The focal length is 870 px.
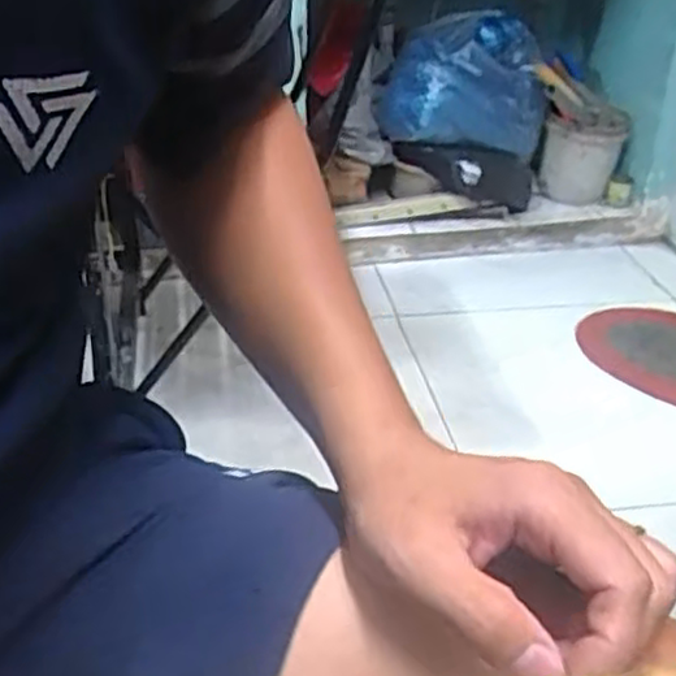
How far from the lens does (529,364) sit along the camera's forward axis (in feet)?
5.91

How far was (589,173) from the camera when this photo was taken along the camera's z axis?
181.4cm

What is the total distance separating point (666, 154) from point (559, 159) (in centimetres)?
20.6

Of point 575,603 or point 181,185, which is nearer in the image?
point 575,603

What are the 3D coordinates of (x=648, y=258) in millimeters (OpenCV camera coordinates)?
(648, -167, 1814)

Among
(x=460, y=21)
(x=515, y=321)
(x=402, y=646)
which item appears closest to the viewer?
(x=402, y=646)

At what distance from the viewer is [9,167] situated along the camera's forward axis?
0.27m

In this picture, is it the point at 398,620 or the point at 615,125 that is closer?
the point at 398,620

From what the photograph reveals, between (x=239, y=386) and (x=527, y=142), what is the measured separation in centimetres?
79.2

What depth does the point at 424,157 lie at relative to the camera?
1.76 m

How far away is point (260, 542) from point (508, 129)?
150.1 centimetres

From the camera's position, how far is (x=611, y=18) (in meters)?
1.72

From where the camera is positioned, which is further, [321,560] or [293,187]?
[293,187]

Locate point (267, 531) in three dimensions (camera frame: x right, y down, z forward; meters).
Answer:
(-0.031, 0.084, 0.378)

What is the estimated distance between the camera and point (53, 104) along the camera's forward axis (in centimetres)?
26.8

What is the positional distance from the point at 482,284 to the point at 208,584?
61.22 inches

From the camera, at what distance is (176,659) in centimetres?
33.6

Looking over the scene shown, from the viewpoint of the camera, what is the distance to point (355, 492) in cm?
35.3

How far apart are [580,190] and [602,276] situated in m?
0.19

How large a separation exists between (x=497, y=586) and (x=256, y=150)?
0.24 meters

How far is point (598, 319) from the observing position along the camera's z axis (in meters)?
1.54

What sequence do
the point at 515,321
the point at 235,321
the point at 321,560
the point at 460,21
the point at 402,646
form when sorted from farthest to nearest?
the point at 515,321
the point at 460,21
the point at 235,321
the point at 321,560
the point at 402,646

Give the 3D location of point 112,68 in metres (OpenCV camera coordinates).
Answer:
(-0.071, -0.086, 0.275)
